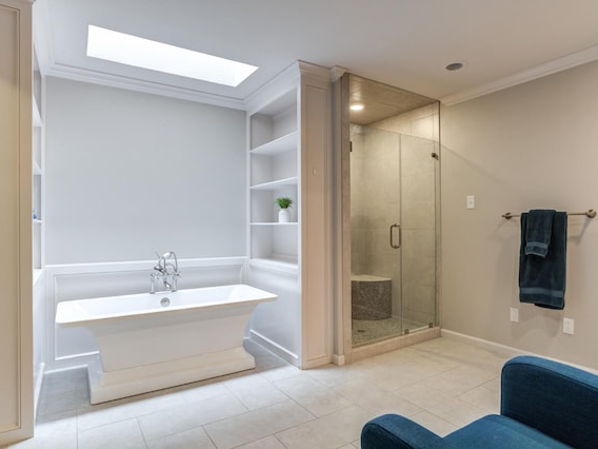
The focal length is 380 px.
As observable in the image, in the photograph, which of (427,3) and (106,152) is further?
(106,152)

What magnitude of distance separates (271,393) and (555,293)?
2.24 meters

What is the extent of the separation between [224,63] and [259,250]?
6.07 feet

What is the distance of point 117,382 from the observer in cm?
261

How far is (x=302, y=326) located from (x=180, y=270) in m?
1.36

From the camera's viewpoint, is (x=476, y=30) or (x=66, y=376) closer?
(x=476, y=30)

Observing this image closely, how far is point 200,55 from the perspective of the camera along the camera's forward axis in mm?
3393

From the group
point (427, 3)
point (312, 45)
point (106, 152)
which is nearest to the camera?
point (427, 3)

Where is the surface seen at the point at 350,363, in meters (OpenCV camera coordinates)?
(0.43, 1.17, 3.16)

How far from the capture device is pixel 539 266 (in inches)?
114

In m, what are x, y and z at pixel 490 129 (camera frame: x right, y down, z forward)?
(1.76, -0.88, 3.42)

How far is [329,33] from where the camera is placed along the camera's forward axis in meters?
2.51

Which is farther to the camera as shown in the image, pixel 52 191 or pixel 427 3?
pixel 52 191

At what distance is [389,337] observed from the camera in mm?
3499

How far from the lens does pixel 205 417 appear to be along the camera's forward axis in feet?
7.54

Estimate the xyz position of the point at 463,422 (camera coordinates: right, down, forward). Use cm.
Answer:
(98, 117, 220)

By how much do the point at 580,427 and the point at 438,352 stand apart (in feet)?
7.02

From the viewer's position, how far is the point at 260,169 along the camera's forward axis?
4.06 metres

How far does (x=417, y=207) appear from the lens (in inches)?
149

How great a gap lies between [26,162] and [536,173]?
3.62 meters

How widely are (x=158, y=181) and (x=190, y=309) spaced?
1.39 metres

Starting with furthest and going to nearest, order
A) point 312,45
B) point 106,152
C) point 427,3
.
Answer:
1. point 106,152
2. point 312,45
3. point 427,3

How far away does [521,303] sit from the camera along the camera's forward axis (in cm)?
315
